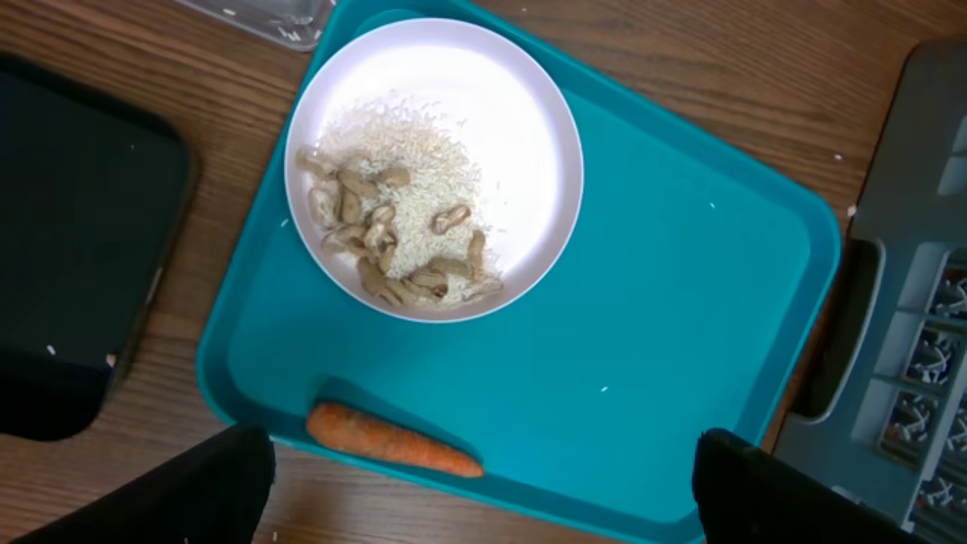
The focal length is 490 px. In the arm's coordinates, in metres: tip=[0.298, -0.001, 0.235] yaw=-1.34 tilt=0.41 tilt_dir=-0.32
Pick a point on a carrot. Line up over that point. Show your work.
Carrot: pixel (348, 429)
Where the gripper would land: (404, 288)
Gap right in the image ≈ -0.036 m
Gap up in the image ≈ -0.089 m
Image right, in the arm's axes = (cos(yaw), sin(yaw)) = (cos(-1.34), sin(-1.34)) = (0.229, -0.973)
Image up, in the arm's axes = (-sin(yaw), cos(yaw)) = (0.973, 0.229)
Move = gap right × image right + gap up × image up = -0.036 × (0.229, -0.973) + (-0.089) × (0.973, 0.229) = (-0.095, 0.015) m
New position = tip + move = (0.298, -0.001) + (-0.095, 0.015) = (0.203, 0.014) m
Distance to move = √((-0.095)² + 0.015²) = 0.096 m
Lined up to begin with (within 0.02 m)? 0.096 ≥ 0.02, so no
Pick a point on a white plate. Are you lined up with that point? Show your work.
White plate: pixel (438, 61)
Where the gripper would land: (404, 288)
Gap right in the image ≈ 0.022 m
Gap up in the image ≈ 0.142 m
Image right, in the arm's axes = (cos(yaw), sin(yaw)) = (cos(-1.34), sin(-1.34)) = (0.229, -0.973)
Image up, in the arm's axes = (-sin(yaw), cos(yaw)) = (0.973, 0.229)
Move = gap right × image right + gap up × image up = 0.022 × (0.229, -0.973) + 0.142 × (0.973, 0.229) = (0.143, 0.011) m
New position = tip + move = (0.298, -0.001) + (0.143, 0.011) = (0.441, 0.010) m
Distance to move = √(0.143² + 0.011²) = 0.143 m
Lined up (within 0.02 m)? 0.143 ≥ 0.02, so no
